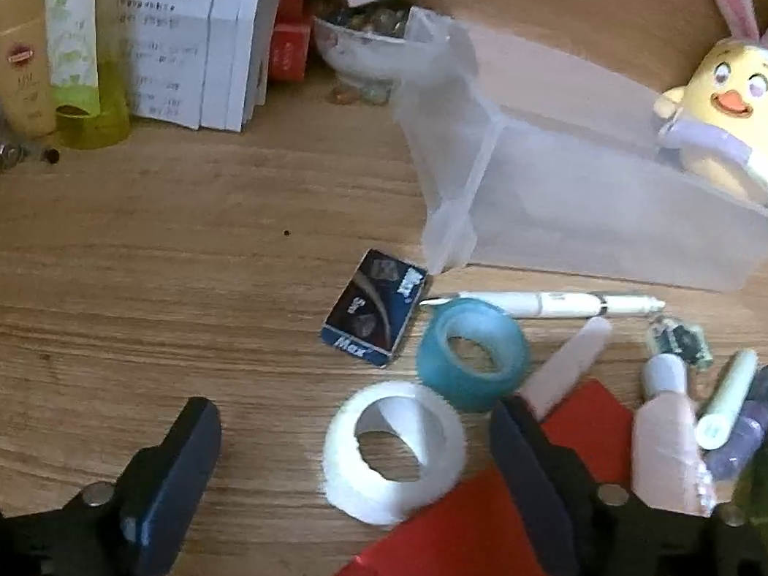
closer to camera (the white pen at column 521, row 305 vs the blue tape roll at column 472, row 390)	The blue tape roll.
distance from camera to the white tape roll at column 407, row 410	130 millimetres.
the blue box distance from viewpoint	162 millimetres.
